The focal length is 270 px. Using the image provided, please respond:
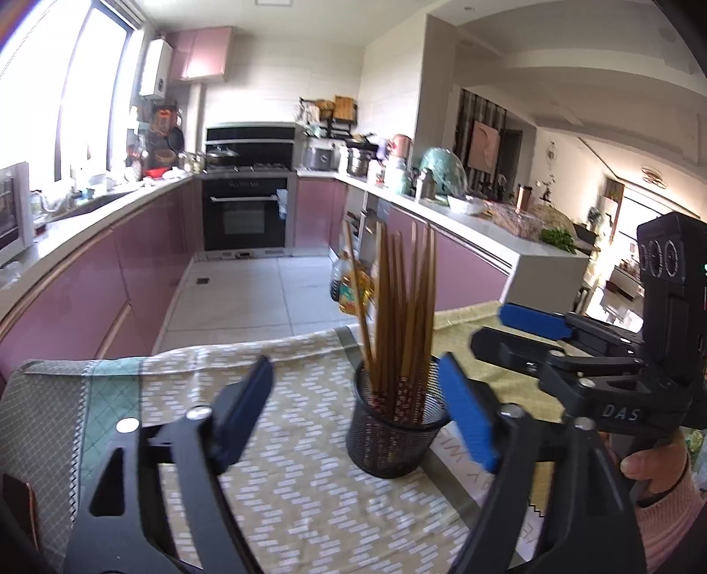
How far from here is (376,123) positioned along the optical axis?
207.9 cm

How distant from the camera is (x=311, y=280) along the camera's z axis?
210.9 centimetres

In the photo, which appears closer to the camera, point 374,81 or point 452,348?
point 452,348

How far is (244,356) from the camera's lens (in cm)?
30.7

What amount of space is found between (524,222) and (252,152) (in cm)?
232.8

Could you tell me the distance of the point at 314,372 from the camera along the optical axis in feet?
1.047

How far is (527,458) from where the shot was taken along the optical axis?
0.051 m

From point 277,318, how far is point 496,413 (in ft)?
5.384

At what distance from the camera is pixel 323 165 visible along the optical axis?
2294 mm

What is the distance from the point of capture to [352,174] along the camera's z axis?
6.688 ft

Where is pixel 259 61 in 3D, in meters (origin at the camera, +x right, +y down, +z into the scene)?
(-0.947, -2.230, 1.874)

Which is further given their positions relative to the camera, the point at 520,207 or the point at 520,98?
the point at 520,98

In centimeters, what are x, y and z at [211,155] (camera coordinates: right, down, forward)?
(-124.4, -112.9, 192.0)

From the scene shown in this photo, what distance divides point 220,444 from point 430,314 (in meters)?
0.201

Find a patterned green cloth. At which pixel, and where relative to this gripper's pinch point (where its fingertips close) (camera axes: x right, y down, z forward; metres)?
[287,486], offset (-0.059, 0.142, 0.056)

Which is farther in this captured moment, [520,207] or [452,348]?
[520,207]

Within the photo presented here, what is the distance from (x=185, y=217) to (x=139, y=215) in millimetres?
932

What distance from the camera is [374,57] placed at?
193.6cm

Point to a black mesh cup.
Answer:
[389,435]
